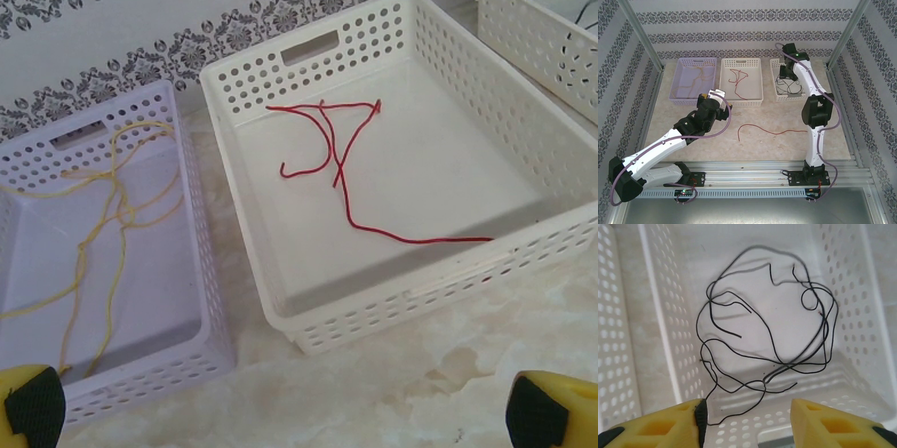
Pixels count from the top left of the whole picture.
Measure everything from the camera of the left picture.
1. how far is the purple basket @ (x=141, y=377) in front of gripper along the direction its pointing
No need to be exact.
0.17 meters forward.
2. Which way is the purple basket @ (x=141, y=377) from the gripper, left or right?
The answer is left.
